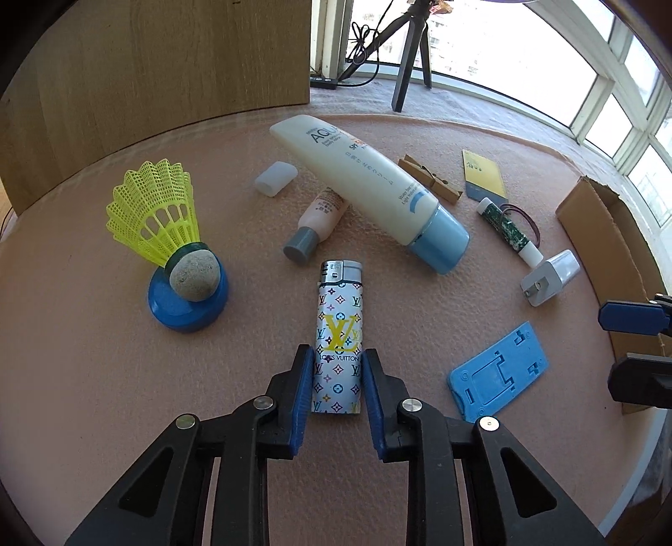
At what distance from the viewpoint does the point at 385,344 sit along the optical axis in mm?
135

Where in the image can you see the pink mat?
[83,378]

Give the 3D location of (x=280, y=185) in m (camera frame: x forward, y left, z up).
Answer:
(0.174, 0.041, 0.073)

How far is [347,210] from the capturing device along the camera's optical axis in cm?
17.6

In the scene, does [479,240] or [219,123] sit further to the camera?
[219,123]

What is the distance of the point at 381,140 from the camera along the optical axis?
0.227 m

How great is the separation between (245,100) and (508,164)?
334 mm

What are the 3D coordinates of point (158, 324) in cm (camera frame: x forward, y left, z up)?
(12.6, 10.6, -2.2)

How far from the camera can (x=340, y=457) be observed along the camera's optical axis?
0.106 meters

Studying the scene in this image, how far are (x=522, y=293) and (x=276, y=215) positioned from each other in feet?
0.622

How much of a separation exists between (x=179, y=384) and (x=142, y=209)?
9.3 cm

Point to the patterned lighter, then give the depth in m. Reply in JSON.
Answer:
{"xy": [338, 331], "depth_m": 0.124}

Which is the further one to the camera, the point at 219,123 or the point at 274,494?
the point at 219,123

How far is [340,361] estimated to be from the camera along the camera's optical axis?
0.383 ft

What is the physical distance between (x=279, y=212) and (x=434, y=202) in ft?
0.334

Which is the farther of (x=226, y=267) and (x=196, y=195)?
(x=196, y=195)

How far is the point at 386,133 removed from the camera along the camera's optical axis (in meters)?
0.236

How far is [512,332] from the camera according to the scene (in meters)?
0.136

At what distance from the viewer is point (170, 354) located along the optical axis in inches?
4.70
